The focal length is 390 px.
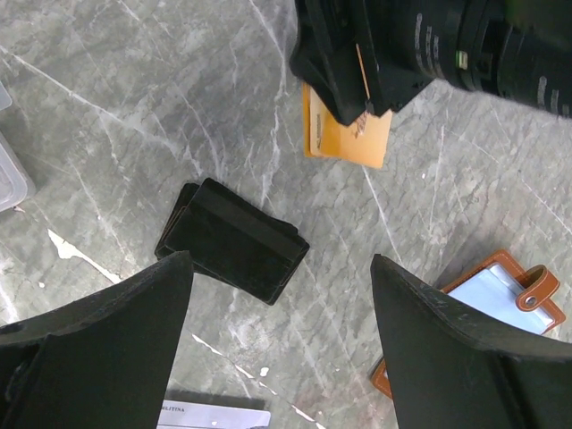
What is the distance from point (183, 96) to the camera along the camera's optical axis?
26.3 centimetres

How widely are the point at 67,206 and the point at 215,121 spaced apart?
0.110 metres

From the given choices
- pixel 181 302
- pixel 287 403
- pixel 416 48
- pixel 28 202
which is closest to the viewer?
pixel 181 302

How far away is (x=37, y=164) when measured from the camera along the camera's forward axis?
0.789ft

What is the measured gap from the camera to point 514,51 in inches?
5.46

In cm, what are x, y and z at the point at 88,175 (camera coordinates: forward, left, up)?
(24.9, 12.6, 2.5)

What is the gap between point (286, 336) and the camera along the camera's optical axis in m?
0.294

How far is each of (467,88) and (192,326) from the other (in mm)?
225

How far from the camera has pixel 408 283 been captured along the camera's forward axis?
108 mm

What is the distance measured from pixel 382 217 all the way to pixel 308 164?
2.99 inches

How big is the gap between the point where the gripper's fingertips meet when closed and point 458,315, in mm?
75

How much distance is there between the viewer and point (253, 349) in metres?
0.287

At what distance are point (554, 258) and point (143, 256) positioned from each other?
37.7 cm

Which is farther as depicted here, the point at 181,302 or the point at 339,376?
the point at 339,376

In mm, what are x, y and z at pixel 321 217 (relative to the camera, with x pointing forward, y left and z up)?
(296, -27, -2)

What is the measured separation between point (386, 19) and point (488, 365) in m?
0.162

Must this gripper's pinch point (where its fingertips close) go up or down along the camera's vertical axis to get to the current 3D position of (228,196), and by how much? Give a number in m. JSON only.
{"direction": "up", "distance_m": 0.031}

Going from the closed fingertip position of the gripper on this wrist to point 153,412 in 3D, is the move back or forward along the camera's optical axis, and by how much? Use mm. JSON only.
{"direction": "back", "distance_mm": 37}

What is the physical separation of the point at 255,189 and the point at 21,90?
15.5 centimetres

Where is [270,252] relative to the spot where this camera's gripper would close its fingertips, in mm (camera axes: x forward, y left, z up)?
(129, 9, -9)

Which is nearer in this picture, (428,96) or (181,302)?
(181,302)

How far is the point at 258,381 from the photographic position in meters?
0.289

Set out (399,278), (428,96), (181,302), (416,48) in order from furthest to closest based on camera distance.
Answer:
(428,96) > (416,48) > (181,302) > (399,278)

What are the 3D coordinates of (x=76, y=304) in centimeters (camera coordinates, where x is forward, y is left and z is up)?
(9.3, 5.0, -2.2)

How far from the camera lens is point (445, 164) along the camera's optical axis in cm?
32.7

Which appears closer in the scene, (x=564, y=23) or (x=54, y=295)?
(x=564, y=23)

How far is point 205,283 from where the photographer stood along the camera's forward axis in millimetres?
274
